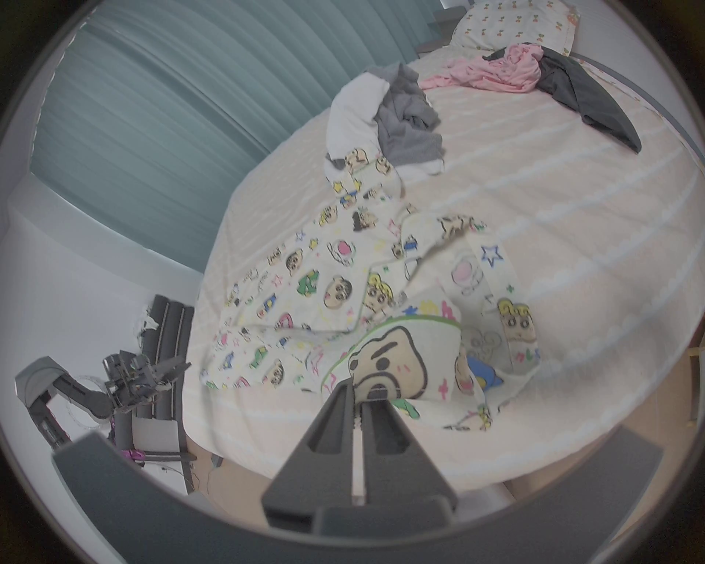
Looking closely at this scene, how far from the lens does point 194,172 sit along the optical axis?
109.5 centimetres

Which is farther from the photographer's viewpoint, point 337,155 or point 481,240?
point 337,155

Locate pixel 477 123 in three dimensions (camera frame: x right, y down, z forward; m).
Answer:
(0.244, -0.307, 0.258)

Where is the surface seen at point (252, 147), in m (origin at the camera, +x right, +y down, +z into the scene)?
(-0.724, -0.971, 1.100)

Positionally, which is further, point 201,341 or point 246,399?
point 201,341

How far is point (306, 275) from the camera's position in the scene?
1.047 ft

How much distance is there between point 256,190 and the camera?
2.554 ft

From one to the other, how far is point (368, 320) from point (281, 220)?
15.72 inches

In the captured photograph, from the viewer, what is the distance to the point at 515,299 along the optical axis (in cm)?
15.1

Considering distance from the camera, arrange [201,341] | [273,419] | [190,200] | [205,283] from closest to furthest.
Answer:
[273,419], [201,341], [205,283], [190,200]

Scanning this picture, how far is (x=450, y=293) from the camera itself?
19.0 cm

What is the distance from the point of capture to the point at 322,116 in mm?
785

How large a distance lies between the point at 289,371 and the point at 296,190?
485 mm

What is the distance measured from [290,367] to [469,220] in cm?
30.0

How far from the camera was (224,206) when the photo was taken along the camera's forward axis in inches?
56.51

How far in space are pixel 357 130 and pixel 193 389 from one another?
835 millimetres

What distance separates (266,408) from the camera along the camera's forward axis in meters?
0.264

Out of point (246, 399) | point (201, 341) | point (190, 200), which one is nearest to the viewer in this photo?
point (246, 399)

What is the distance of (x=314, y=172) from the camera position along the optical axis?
505 millimetres

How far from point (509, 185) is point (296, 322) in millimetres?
373

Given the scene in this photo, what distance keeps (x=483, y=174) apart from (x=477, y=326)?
0.219m

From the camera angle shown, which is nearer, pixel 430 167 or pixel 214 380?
pixel 430 167

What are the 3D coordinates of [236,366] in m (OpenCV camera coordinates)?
(-0.228, 0.166, 0.322)
